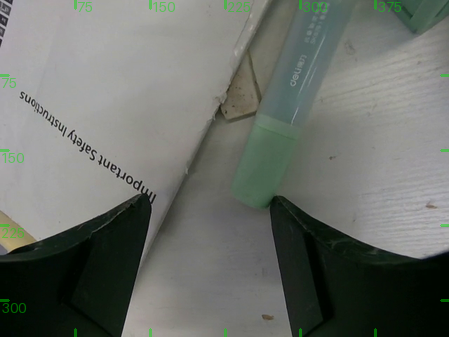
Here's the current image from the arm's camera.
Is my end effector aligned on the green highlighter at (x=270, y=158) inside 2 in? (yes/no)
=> Yes
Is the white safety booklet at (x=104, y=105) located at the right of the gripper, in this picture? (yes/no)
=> No
